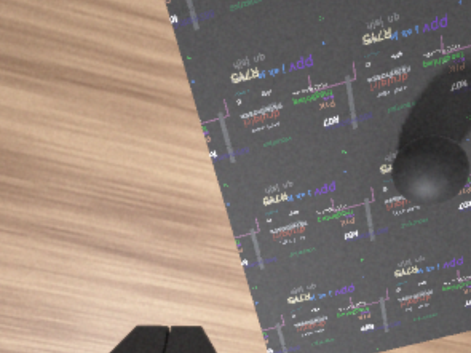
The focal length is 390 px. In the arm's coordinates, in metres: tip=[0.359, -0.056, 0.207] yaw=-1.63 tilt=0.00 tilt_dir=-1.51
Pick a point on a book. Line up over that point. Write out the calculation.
Book: at (336, 107)
Spot straight below the gripper: (195, 203)
Error right in the picture ≈ 0.062 m
Error up in the picture ≈ 0.053 m
Picture right, in the arm's axes = (cos(yaw), sin(yaw)) = (cos(-1.63), sin(-1.63)) = (-0.059, -0.998)
Picture up, in the arm's axes = (-sin(yaw), cos(yaw)) = (0.998, -0.059)
Move = error right · picture right + error up · picture up = 0.062 · (-0.059, -0.998) + 0.053 · (0.998, -0.059) = (0.049, -0.065) m
New position = tip + move = (0.359, -0.056) + (0.049, -0.065) = (0.408, -0.121) m
Distance to move = √(0.049² + (-0.065)²) = 0.081 m
Already lined up (within 0.02 m)? 0.081 ≥ 0.02, so no
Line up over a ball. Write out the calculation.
Ball: at (430, 170)
Spot straight below the gripper: (195, 203)
Error right in the picture ≈ 0.093 m
Error up in the picture ≈ 0.033 m
Picture right, in the arm's axes = (cos(yaw), sin(yaw)) = (cos(-1.63), sin(-1.63)) = (-0.059, -0.998)
Picture up, in the arm's axes = (-sin(yaw), cos(yaw)) = (0.998, -0.059)
Move = error right · picture right + error up · picture up = 0.093 · (-0.059, -0.998) + 0.033 · (0.998, -0.059) = (0.027, -0.095) m
New position = tip + move = (0.359, -0.056) + (0.027, -0.095) = (0.386, -0.151) m
Distance to move = √(0.027² + (-0.095)²) = 0.099 m
Already lined up (within 0.02 m)? 0.099 ≥ 0.02, so no
